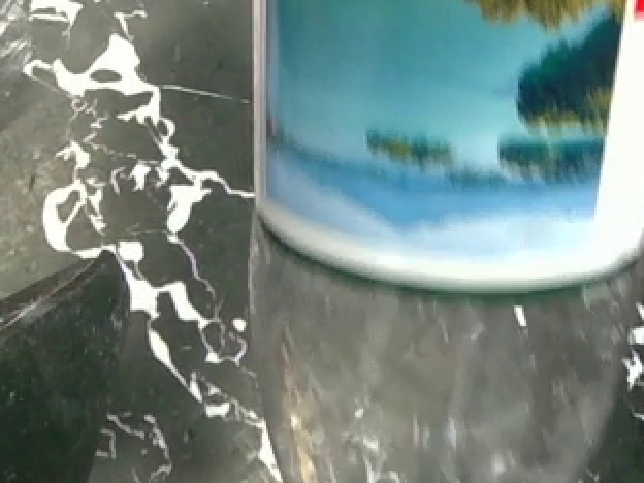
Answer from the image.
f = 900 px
pixel (391, 292) depth (from camera)	115 millimetres
lens-to-pixel (589, 48) distance	102 millimetres
measured depth of pixel (60, 387)	130 millimetres
pixel (298, 60) camera range	113 millimetres
